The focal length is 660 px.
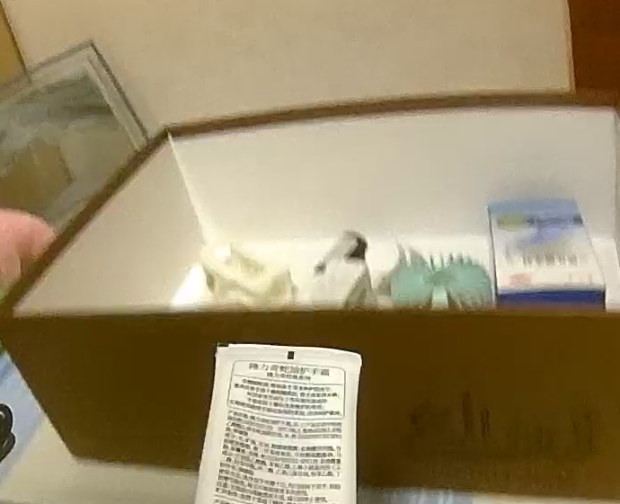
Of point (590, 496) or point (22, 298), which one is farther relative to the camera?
point (22, 298)

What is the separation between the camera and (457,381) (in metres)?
0.270

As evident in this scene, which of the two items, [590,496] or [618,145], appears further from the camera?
[618,145]

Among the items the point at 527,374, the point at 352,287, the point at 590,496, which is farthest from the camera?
the point at 352,287

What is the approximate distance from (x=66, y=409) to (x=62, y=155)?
1.205ft

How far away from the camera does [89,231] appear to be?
1.390ft

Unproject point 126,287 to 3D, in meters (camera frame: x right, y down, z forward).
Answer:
(-0.128, 0.023, 0.460)

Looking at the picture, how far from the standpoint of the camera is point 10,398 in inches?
18.00

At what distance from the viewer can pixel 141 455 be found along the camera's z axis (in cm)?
36.5

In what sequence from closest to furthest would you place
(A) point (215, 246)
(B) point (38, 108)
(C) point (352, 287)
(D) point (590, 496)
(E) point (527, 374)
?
(E) point (527, 374)
(D) point (590, 496)
(C) point (352, 287)
(A) point (215, 246)
(B) point (38, 108)

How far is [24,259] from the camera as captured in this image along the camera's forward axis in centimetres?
53.1

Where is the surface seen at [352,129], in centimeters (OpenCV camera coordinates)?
(3.1, -9.0, 48.3)

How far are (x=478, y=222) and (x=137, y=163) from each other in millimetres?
256

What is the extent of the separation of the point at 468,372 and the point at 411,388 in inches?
1.06

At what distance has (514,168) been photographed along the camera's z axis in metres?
0.466

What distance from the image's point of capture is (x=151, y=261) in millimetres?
493

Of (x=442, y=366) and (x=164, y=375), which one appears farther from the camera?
(x=164, y=375)

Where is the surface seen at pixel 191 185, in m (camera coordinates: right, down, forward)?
(-0.095, -0.056, 0.546)

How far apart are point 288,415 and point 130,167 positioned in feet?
1.158

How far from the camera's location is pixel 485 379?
265 millimetres

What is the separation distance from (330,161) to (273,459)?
369mm

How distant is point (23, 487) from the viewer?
1.242ft

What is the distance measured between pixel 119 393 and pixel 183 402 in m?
0.038
